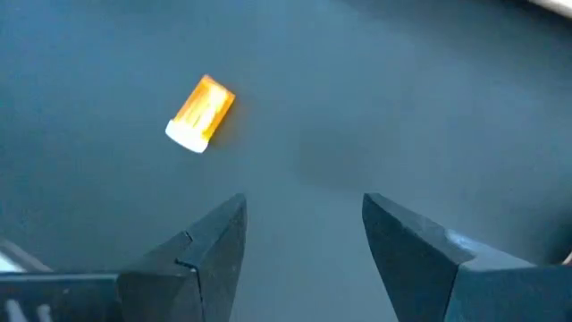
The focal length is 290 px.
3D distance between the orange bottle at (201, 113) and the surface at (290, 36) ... 5 inches
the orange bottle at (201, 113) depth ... 12 inches
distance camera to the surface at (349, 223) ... 12 inches
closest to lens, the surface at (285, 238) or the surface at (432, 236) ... the surface at (432, 236)
